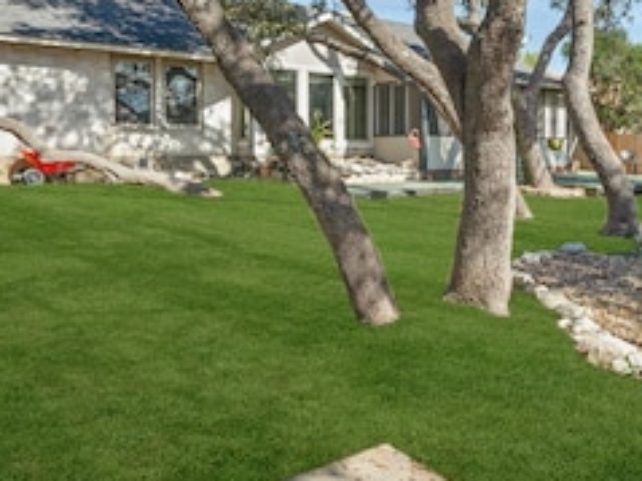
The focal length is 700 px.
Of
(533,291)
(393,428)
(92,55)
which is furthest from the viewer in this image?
(92,55)

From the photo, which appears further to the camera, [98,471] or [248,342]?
[248,342]

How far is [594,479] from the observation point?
3128 mm

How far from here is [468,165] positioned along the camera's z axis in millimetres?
5440

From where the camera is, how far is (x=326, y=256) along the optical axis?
8.14 m

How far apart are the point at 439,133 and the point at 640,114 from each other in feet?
43.5

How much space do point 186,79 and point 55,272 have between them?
12403 mm

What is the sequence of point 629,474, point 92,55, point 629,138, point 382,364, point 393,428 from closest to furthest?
point 629,474, point 393,428, point 382,364, point 92,55, point 629,138

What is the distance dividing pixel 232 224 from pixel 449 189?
24.8ft

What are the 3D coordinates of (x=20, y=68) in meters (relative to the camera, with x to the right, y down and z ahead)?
(-6.57, -4.03, 17.14)

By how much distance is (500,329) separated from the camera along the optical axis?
5247 millimetres

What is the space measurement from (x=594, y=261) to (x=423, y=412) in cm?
541

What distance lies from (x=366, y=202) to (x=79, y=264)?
24.1 ft

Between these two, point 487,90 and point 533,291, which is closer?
point 487,90

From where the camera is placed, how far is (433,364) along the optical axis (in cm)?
460

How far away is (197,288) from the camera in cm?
675

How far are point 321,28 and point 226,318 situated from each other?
1493 centimetres

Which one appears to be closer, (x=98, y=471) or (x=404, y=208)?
(x=98, y=471)

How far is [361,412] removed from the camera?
13.2ft

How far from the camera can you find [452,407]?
400cm

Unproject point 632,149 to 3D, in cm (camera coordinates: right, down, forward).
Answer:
(1188, -341, 2446)

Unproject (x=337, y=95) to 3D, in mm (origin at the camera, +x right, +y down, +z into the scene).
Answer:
(613, -4203, 19883)

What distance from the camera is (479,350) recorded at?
15.8 feet
